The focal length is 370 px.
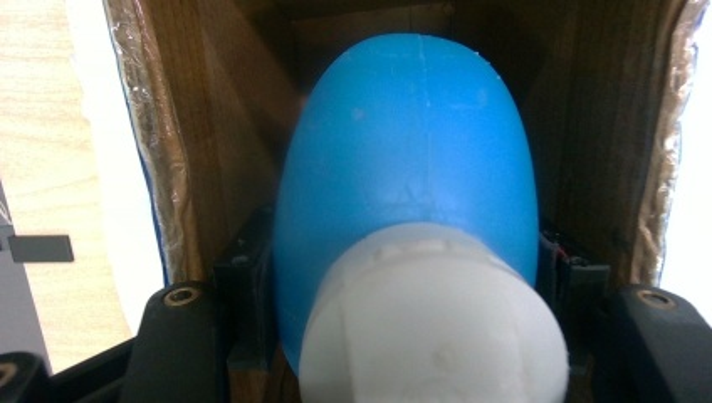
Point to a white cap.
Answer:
(437,318)

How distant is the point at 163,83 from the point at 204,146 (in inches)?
0.75

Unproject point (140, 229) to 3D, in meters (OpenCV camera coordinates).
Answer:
(-0.152, 0.019, 0.255)

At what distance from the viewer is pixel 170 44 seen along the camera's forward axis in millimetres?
73

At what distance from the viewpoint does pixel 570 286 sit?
0.226 feet

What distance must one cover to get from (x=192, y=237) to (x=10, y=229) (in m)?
0.296

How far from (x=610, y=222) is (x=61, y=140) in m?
0.316

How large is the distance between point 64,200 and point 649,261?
33.0cm

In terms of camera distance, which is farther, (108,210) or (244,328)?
(108,210)

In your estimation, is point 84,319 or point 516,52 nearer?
point 516,52

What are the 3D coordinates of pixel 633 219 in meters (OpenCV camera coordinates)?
(0.055, 0.003, 0.072)

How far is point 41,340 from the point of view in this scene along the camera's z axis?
29.2 centimetres

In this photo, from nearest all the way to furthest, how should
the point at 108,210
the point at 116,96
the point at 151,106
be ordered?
the point at 151,106
the point at 116,96
the point at 108,210

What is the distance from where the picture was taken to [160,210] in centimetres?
7.2

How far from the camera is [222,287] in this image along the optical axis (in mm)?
70

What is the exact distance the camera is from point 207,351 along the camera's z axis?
0.182 ft

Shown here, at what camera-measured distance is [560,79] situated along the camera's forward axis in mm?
98

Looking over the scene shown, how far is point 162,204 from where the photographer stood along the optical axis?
2.81 inches
